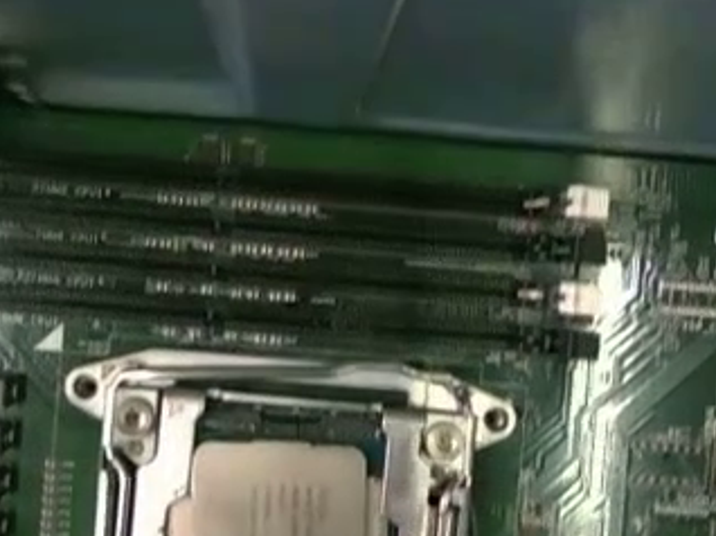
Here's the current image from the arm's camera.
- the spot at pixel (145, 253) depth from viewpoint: 202 mm
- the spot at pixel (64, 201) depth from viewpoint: 201 mm
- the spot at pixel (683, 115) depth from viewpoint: 176 mm
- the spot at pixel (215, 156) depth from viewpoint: 205 mm
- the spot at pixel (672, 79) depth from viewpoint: 150 mm
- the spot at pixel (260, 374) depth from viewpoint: 202 mm
